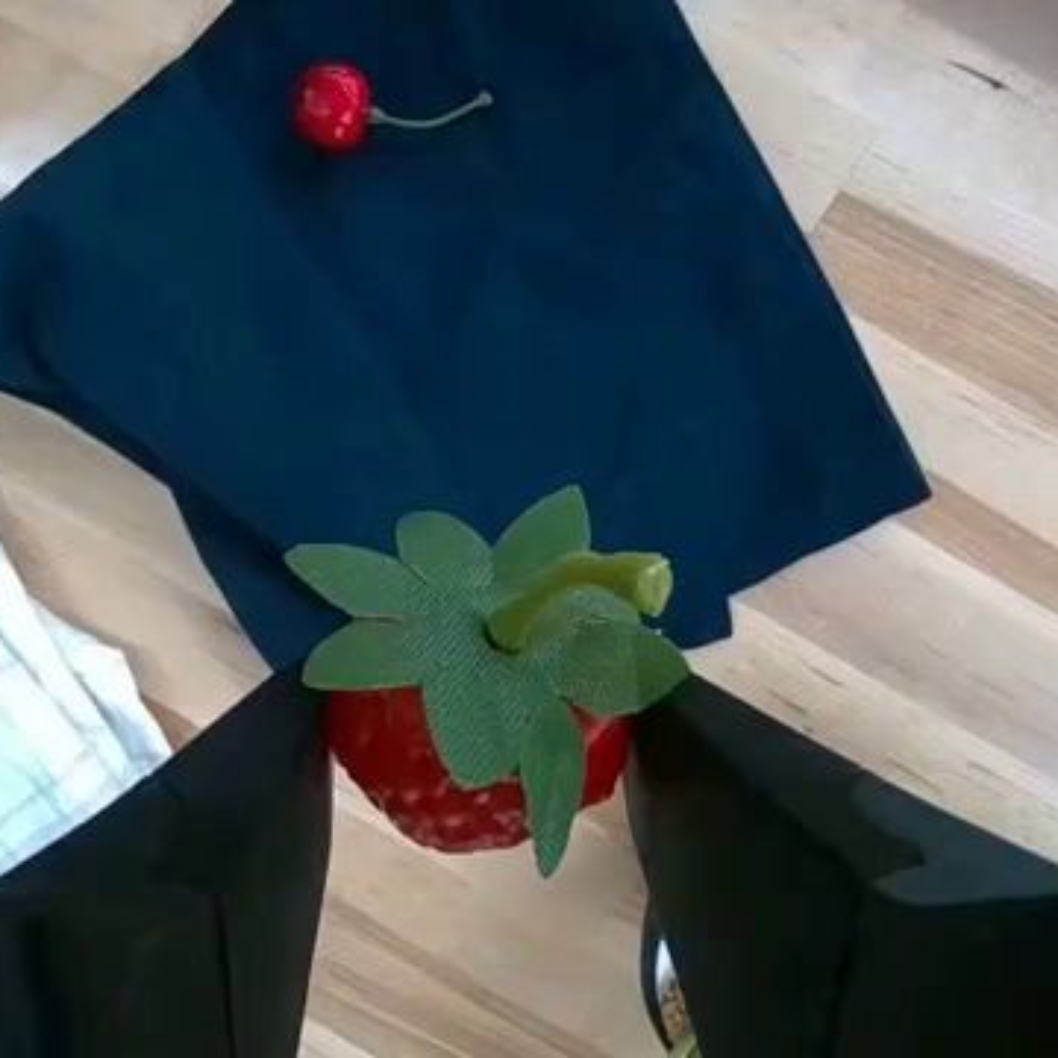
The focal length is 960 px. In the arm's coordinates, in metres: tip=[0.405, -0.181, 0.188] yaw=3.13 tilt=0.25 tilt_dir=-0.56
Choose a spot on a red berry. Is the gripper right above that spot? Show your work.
Red berry: pixel (336, 92)
Going straight down, the gripper lands at: (490, 689)
Offset right in the image ≈ -0.064 m
Offset up in the image ≈ 0.099 m
Image right, in the arm's axes = (cos(yaw), sin(yaw)) = (cos(3.13), sin(3.13)) = (-1.000, 0.012)
Image up, in the arm's axes = (-sin(yaw), cos(yaw)) = (-0.012, -1.000)
Move = offset right × image right + offset up × image up = -0.064 × (-1.000, 0.012) + 0.099 × (-0.012, -1.000) = (0.063, -0.100) m
Target = tip + move = (0.405, -0.181) + (0.063, -0.100) = (0.468, -0.281) m
Length of the move = √(0.063² + (-0.100)²) = 0.118 m
Lined up (within 0.02 m)? 0.118 ≥ 0.02, so no
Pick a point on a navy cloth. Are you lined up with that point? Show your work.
Navy cloth: pixel (480, 312)
Going straight down, the gripper lands at: (490, 689)
Offset right in the image ≈ -0.025 m
Offset up in the image ≈ 0.041 m
Image right, in the arm's axes = (cos(yaw), sin(yaw)) = (cos(3.13), sin(3.13)) = (-1.000, 0.012)
Image up, in the arm's axes = (-sin(yaw), cos(yaw)) = (-0.012, -1.000)
Move = offset right × image right + offset up × image up = -0.025 × (-1.000, 0.012) + 0.041 × (-0.012, -1.000) = (0.025, -0.041) m
Target = tip + move = (0.405, -0.181) + (0.025, -0.041) = (0.430, -0.222) m
Length of the move = √(0.025² + (-0.041)²) = 0.048 m
Lined up (within 0.02 m)? 0.048 ≥ 0.02, so no
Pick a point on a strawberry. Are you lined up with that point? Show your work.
Strawberry: pixel (492, 665)
Going straight down, the gripper lands at: (490, 689)
Offset right in the image ≈ 0.002 m
Offset up in the image ≈ 0.009 m
Image right, in the arm's axes = (cos(yaw), sin(yaw)) = (cos(3.13), sin(3.13)) = (-1.000, 0.012)
Image up, in the arm's axes = (-sin(yaw), cos(yaw)) = (-0.012, -1.000)
Move = offset right × image right + offset up × image up = 0.002 × (-1.000, 0.012) + 0.009 × (-0.012, -1.000) = (-0.002, -0.009) m
Target = tip + move = (0.405, -0.181) + (-0.002, -0.009) = (0.403, -0.190) m
Length of the move = √((-0.002)² + (-0.009)²) = 0.009 m
Lined up (within 0.02 m)? 0.009 < 0.02, so yes
